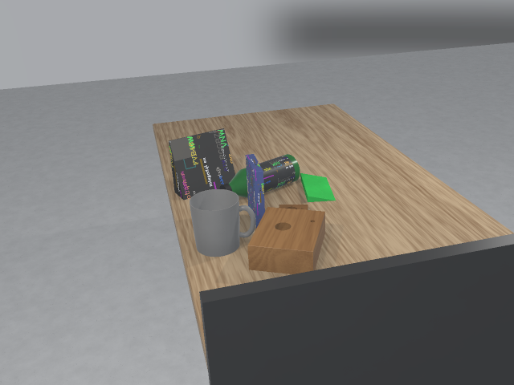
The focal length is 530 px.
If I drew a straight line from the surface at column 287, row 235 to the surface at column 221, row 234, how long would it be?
12.1 centimeters.

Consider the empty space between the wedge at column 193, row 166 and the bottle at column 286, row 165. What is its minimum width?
4.3 centimeters.

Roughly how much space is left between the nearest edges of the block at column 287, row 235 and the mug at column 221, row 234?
0.6 centimeters.

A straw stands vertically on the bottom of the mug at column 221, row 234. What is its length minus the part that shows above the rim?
9.3 centimeters.

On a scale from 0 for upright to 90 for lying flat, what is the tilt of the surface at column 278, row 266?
0 degrees.

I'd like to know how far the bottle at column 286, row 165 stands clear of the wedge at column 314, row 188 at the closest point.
0.8 centimeters.

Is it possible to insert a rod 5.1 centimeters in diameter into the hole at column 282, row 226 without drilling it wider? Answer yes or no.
No.

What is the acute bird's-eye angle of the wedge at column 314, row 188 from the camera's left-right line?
87 degrees.

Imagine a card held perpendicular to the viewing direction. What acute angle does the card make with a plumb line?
26 degrees.

